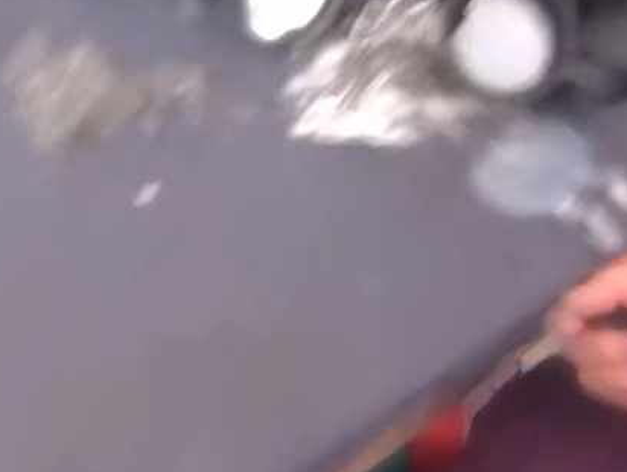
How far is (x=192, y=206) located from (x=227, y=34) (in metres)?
0.15

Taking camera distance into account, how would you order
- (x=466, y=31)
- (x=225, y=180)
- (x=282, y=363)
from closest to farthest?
(x=282, y=363)
(x=225, y=180)
(x=466, y=31)

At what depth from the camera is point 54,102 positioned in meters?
0.49

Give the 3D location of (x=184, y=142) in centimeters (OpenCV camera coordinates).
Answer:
(-6.7, -4.9, 48.1)

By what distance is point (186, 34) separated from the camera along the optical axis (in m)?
0.56

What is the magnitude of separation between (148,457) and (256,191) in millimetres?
145

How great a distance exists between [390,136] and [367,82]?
3.6 cm

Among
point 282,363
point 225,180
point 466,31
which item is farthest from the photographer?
point 466,31

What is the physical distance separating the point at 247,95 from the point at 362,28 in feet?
0.26

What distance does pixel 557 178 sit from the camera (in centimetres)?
48.3

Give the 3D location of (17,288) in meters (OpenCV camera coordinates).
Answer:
(-0.140, 0.025, 0.437)

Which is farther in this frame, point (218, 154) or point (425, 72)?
point (425, 72)

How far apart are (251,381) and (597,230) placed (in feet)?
0.65

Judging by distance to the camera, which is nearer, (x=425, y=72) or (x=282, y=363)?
(x=282, y=363)

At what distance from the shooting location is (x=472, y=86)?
0.53m

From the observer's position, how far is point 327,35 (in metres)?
0.55

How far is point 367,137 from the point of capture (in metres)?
0.53

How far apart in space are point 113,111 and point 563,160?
0.24m

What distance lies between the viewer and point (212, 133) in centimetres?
48.5

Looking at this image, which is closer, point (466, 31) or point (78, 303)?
point (78, 303)

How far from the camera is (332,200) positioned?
0.47 m

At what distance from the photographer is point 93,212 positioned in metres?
0.46

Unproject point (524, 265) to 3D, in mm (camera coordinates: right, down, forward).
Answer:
(106, 15, 461)
